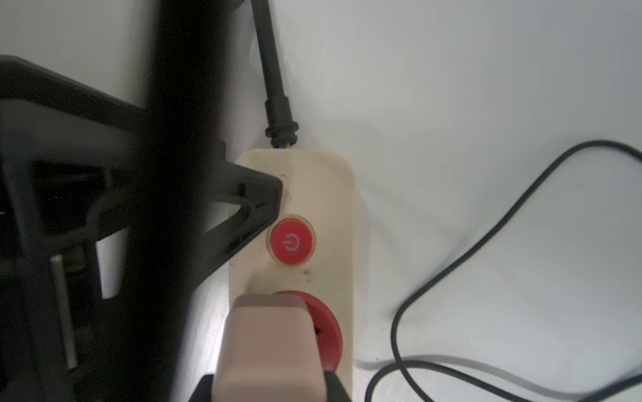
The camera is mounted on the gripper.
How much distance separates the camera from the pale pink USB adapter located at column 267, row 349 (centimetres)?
8.0 centimetres
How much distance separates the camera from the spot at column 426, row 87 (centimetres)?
15.1 centimetres
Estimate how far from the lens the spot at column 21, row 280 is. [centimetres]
5.4 centimetres
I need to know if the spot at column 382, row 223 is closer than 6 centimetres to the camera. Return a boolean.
false
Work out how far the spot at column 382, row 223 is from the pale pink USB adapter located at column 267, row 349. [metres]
0.086 metres
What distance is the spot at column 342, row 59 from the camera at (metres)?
0.146 metres
